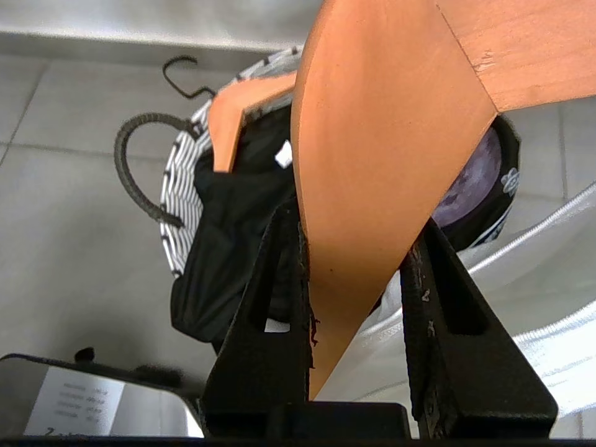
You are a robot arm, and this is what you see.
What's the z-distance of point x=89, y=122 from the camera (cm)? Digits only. 93.0
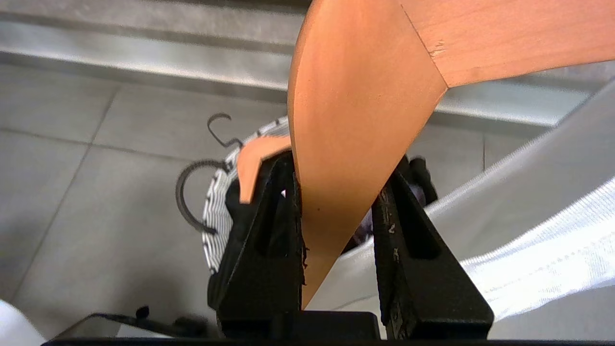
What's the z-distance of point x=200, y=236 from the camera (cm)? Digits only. 84.8
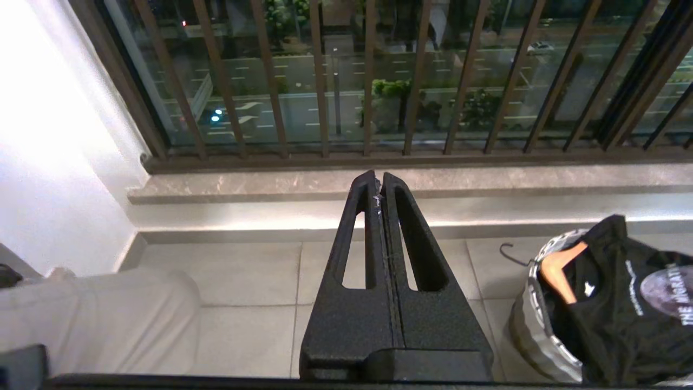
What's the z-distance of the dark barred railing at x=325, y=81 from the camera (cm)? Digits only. 93.9
